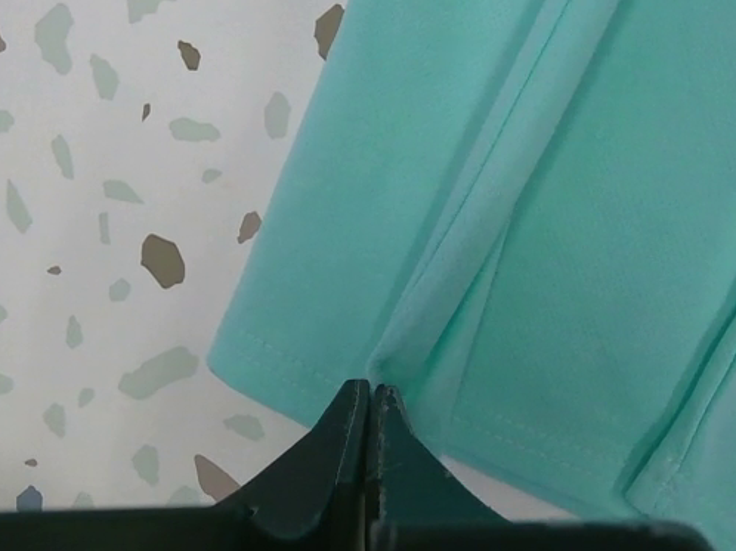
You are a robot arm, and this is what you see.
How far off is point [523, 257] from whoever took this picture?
168 millimeters.
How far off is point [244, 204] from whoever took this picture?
190 millimeters.
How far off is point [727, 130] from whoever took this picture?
156 millimeters.
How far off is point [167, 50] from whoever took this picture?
193 millimeters.
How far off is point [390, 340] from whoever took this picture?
170 millimeters.
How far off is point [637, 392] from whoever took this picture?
164 millimeters.
